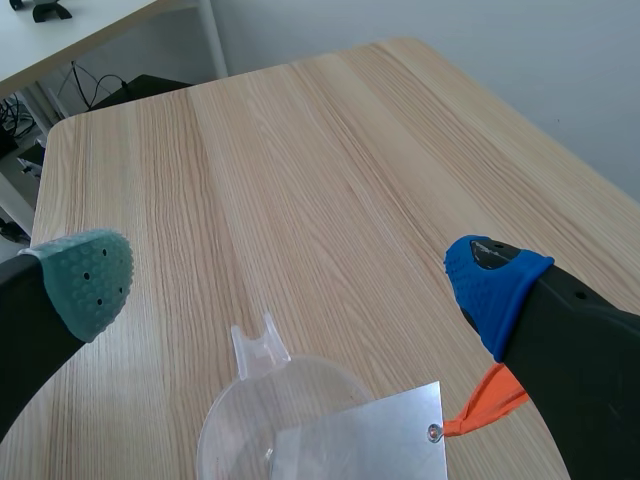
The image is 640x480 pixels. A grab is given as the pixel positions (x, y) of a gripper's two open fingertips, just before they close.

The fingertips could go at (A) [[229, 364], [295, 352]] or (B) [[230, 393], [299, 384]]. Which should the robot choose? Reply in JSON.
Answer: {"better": "A", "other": "misses"}

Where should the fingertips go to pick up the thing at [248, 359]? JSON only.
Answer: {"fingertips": [[231, 340], [257, 389]]}

